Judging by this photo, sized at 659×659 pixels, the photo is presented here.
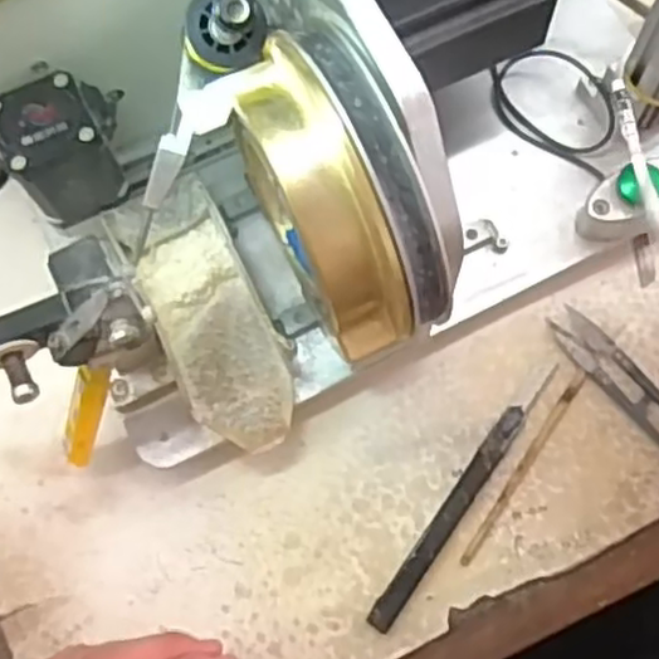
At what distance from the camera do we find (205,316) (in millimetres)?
444

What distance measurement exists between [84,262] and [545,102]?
0.910 ft

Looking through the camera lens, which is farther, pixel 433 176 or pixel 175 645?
pixel 175 645

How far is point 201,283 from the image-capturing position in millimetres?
436

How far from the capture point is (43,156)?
14.96 inches

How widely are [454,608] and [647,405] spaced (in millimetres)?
143

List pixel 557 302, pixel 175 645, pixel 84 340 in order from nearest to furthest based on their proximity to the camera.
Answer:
pixel 84 340 < pixel 175 645 < pixel 557 302

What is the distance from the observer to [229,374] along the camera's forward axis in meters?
0.433

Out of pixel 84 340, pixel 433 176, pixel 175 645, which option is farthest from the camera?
pixel 175 645

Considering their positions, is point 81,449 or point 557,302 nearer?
point 81,449

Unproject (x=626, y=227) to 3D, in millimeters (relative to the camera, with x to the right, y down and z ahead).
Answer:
(160, -55, 449)

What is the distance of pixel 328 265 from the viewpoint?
290mm

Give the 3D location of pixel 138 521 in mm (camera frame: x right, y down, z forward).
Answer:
(-95, 95, 438)

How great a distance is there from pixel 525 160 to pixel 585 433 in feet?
0.501

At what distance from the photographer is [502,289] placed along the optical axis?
444mm

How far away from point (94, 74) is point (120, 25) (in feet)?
0.090

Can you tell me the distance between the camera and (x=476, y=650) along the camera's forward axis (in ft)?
1.365

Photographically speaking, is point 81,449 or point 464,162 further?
point 464,162

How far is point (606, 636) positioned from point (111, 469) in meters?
0.297

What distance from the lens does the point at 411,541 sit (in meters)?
0.429

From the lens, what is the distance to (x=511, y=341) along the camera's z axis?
0.452 metres

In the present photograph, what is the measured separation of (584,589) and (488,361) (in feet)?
0.396

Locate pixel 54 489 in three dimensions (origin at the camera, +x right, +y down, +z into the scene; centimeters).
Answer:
(-13.7, 8.0, 44.1)
